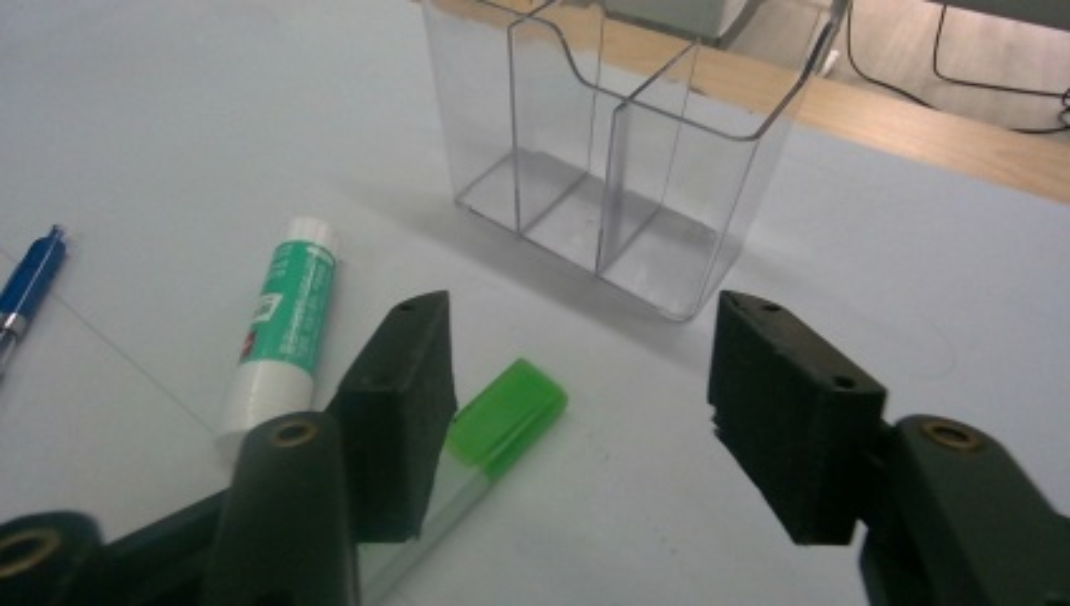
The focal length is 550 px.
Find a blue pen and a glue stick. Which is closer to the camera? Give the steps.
Blue pen: pixel (34, 271), depth ≈ 22.8 cm
Glue stick: pixel (273, 385), depth ≈ 17.5 cm
Comparison: 17.5 < 22.8
Closer to the camera: glue stick
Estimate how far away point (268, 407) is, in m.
0.170
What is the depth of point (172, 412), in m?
0.198
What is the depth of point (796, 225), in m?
0.253
